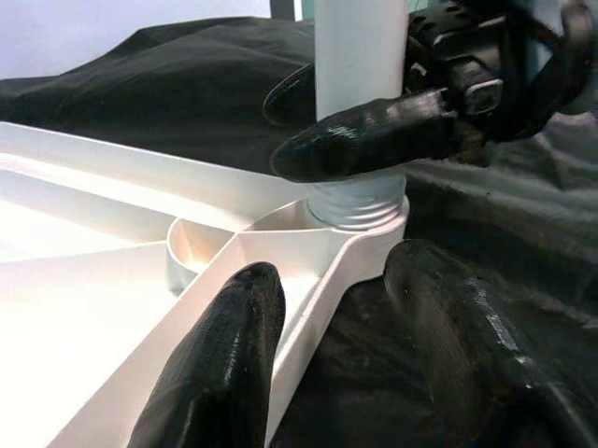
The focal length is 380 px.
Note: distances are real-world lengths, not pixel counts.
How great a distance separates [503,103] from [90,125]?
1.146 feet

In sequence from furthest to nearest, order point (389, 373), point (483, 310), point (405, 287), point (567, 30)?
point (389, 373), point (567, 30), point (405, 287), point (483, 310)

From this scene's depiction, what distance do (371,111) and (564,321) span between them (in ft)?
0.451

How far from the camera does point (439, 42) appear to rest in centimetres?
14.9

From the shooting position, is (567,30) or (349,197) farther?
(349,197)

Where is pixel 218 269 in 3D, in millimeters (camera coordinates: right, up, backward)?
(-38, -21, -169)

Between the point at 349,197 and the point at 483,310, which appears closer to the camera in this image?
the point at 483,310

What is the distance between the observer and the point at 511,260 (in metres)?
0.209

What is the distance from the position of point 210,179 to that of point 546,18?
0.562 ft

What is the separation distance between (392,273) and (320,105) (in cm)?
9.7

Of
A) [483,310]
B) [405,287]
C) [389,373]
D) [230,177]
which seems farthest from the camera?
[230,177]

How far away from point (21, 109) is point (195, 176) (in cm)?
28.6

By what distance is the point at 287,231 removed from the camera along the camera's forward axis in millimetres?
180

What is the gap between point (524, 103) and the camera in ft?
0.492

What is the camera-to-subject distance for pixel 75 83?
43.0cm

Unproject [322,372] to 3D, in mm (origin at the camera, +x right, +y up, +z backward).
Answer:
(9, -65, -164)

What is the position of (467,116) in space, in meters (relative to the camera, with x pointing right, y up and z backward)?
(0.063, 0.041, -0.146)

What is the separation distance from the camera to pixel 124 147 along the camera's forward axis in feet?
0.799

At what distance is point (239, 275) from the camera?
8.5 centimetres

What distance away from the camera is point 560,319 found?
0.181 metres

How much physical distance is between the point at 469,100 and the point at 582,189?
161 millimetres

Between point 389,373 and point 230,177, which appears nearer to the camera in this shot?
point 389,373

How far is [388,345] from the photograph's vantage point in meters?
0.173
